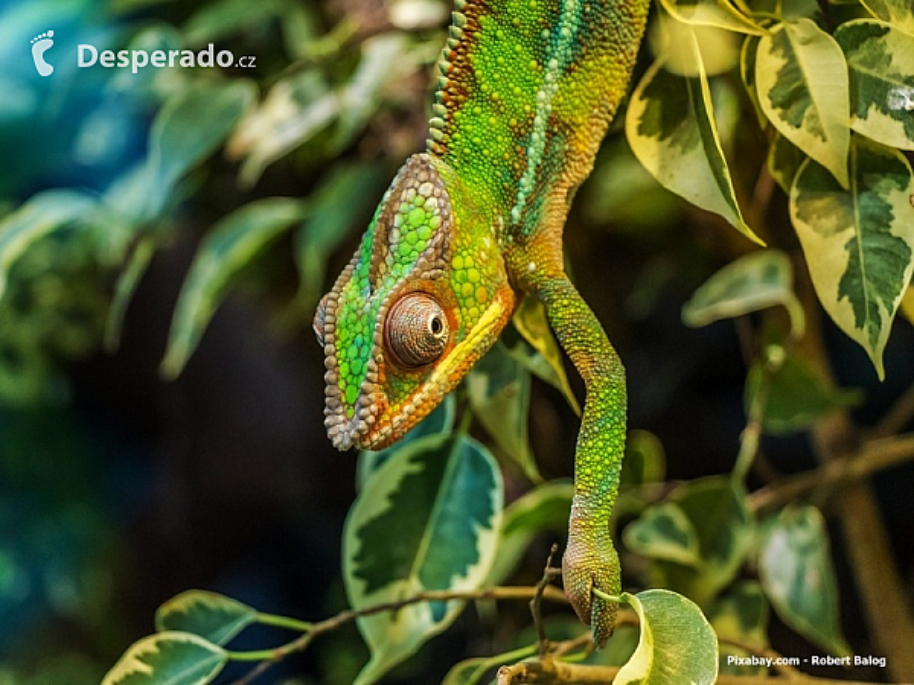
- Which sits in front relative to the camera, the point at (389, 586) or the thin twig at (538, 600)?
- the thin twig at (538, 600)
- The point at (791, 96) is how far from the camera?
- 20.1 centimeters
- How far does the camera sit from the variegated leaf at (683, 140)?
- 20.8 centimeters
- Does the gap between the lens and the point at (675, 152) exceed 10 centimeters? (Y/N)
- Y
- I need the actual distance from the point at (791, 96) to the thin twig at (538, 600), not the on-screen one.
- 8.1 centimeters
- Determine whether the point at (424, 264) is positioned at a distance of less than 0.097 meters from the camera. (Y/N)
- N
